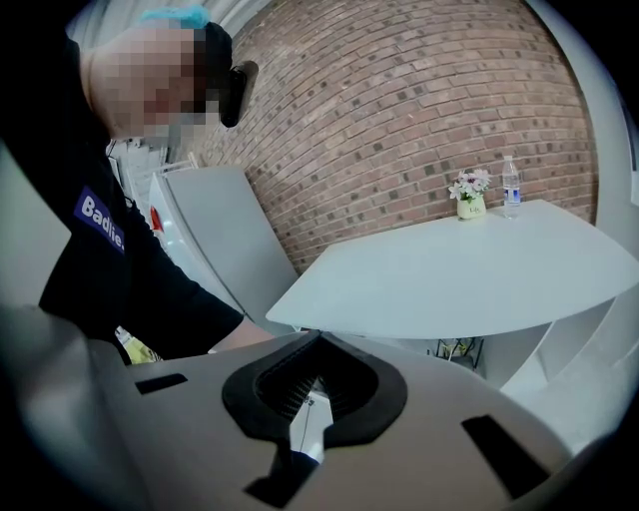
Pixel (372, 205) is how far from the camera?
Approximately 0.613 meters

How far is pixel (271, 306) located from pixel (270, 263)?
Approximately 0.233 meters

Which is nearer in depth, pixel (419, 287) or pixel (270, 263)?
Pixel (419, 287)

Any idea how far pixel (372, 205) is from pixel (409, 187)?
Approximately 0.167 meters

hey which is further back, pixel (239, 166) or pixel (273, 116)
Pixel (239, 166)

